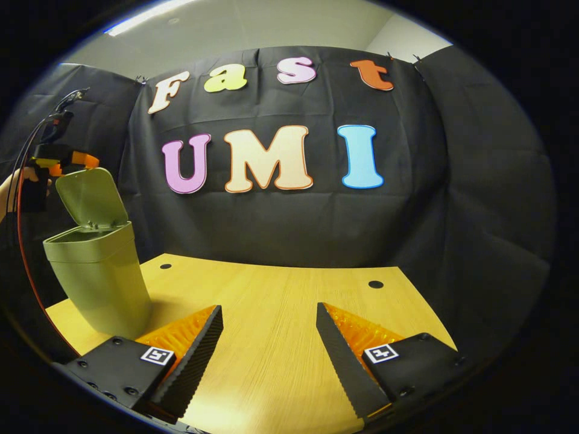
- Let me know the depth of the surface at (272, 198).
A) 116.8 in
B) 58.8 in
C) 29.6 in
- C) 29.6 in
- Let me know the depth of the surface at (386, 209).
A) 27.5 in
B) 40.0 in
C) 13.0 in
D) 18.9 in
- A) 27.5 in
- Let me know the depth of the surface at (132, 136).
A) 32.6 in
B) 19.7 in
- A) 32.6 in
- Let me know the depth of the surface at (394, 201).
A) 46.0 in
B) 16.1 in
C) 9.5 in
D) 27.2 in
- D) 27.2 in
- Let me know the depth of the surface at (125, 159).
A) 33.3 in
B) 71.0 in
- A) 33.3 in
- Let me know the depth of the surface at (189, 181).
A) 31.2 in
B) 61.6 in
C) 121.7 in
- A) 31.2 in
